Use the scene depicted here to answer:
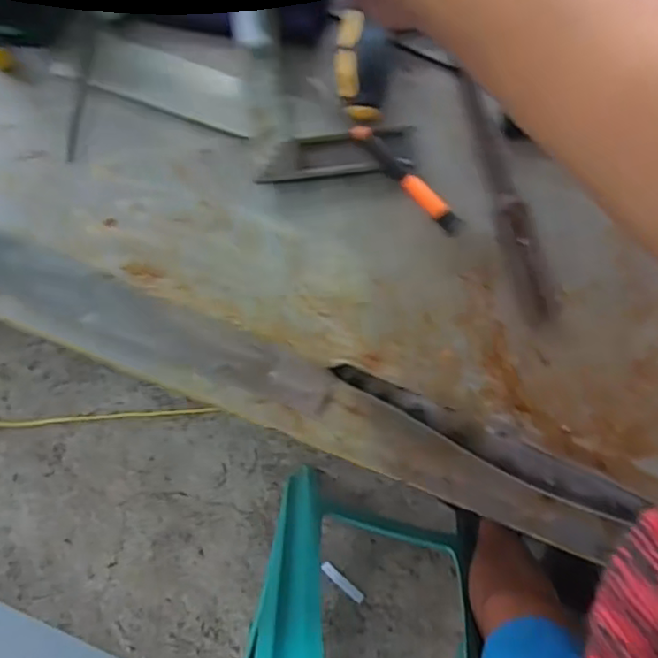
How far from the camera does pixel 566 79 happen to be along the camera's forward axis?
0.699ft

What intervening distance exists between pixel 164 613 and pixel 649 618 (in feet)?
3.813

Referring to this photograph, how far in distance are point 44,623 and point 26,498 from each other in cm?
25.3

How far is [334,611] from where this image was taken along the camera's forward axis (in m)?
1.232

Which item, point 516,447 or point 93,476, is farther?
point 93,476

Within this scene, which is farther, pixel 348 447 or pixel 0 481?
pixel 0 481

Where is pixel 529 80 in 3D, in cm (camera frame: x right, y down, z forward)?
(7.3, -9.1, 22.6)

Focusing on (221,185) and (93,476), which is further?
(93,476)

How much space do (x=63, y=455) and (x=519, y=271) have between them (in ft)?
3.611

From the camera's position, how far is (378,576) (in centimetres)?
122.4

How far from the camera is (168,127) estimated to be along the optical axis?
44.5 centimetres

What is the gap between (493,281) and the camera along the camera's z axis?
17.01 inches

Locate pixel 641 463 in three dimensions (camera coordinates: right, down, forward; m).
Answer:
(0.218, 0.094, 0.428)

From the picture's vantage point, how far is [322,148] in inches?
16.87

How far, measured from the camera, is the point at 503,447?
0.433 metres

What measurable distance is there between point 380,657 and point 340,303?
101.9 cm

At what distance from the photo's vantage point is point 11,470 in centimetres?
127.0

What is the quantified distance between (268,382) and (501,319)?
171 millimetres

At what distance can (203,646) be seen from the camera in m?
1.235

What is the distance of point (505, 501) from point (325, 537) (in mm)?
847

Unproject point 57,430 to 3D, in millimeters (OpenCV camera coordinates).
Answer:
(-551, 205, 1247)
